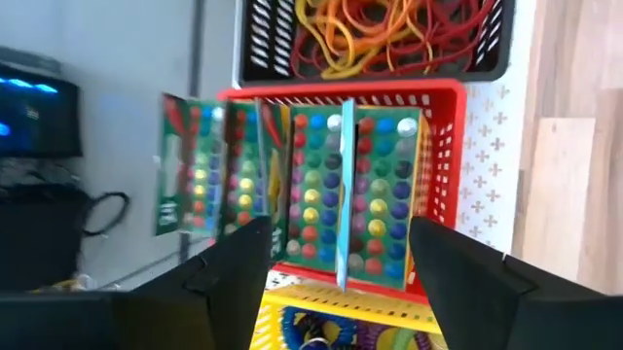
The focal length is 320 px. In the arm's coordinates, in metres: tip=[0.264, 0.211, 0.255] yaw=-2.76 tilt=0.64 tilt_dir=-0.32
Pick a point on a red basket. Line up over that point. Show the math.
Red basket: at (443, 166)
Going straight down, the gripper lands at: (374, 224)
Error right in the picture: about 0.024 m
Error up in the picture: about 0.027 m
Picture right, in the arm's axes = (cos(yaw), sin(yaw)) = (cos(-2.76), sin(-2.76)) = (-0.928, -0.372)
Picture up, in the arm's axes = (-sin(yaw), cos(yaw)) = (0.372, -0.928)
Move = error right * picture right + error up * picture up = 0.024 * (-0.928, -0.372) + 0.027 * (0.372, -0.928) = (-0.012, -0.034) m
Target = tip + move = (0.264, 0.211) + (-0.012, -0.034) = (0.252, 0.177) m
Length of the move = sqrt((-0.012)^2 + (-0.034)^2) = 0.036 m
Lined up before moving (within 0.02 m)? 0.036 >= 0.02, so no
